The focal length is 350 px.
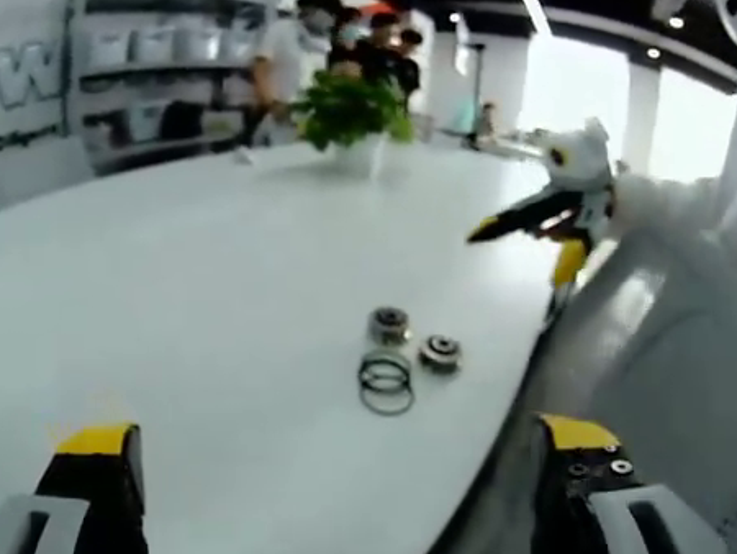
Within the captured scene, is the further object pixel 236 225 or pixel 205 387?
pixel 236 225

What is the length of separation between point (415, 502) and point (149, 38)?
94.34 inches

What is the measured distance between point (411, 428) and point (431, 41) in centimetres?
558.5

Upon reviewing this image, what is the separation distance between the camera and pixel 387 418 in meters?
0.254

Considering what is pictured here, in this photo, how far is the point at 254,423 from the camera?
0.232 metres

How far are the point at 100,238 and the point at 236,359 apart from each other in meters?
0.417

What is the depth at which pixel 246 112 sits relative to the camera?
8.354 feet

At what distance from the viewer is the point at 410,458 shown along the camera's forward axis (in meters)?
0.223

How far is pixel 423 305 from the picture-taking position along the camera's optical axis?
0.400 meters

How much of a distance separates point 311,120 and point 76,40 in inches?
65.38

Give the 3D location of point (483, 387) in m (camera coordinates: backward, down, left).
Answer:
(-0.291, 0.099, -0.105)

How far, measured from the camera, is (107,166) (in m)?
1.855

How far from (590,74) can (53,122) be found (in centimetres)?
604.0

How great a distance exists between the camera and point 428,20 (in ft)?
13.357

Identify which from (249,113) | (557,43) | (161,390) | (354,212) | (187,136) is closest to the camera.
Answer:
(161,390)

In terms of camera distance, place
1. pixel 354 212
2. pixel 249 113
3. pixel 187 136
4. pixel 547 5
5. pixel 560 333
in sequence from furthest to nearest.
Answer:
1. pixel 547 5
2. pixel 249 113
3. pixel 187 136
4. pixel 354 212
5. pixel 560 333

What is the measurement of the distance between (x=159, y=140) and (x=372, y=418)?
2.355 metres

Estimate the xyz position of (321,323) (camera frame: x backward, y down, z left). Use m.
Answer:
(-0.352, 0.048, 0.047)

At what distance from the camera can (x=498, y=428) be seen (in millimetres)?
250

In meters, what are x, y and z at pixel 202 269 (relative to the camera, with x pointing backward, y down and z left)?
(-0.419, -0.008, 0.217)

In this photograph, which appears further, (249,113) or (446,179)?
(249,113)

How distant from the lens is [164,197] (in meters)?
0.687
